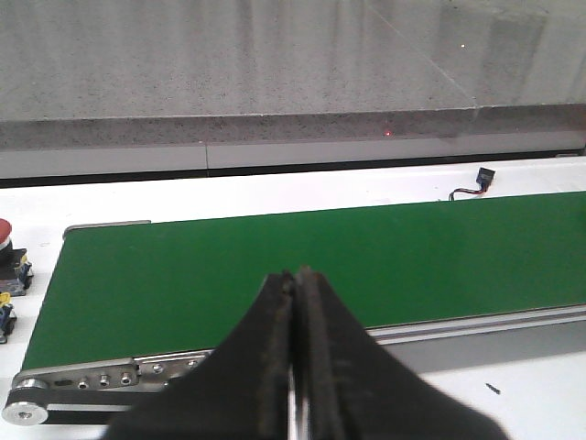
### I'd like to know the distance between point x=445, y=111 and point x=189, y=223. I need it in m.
0.385

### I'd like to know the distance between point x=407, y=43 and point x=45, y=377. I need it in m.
0.773

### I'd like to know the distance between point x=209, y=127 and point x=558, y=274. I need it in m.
0.419

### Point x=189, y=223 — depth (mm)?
441

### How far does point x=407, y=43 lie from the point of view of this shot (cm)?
84.1

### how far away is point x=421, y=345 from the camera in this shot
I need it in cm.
42.3

